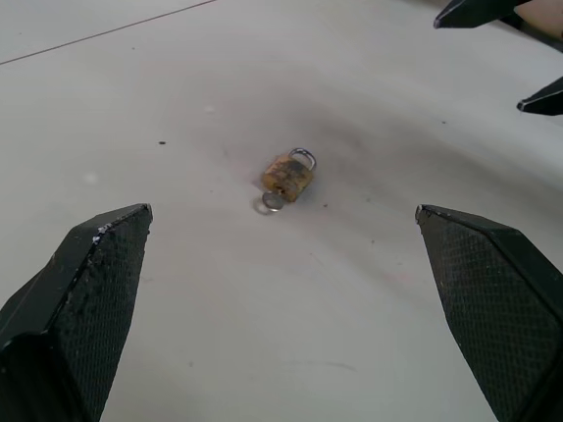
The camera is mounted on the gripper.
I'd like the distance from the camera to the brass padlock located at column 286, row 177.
22.8 cm

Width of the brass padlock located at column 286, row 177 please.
2.5 cm

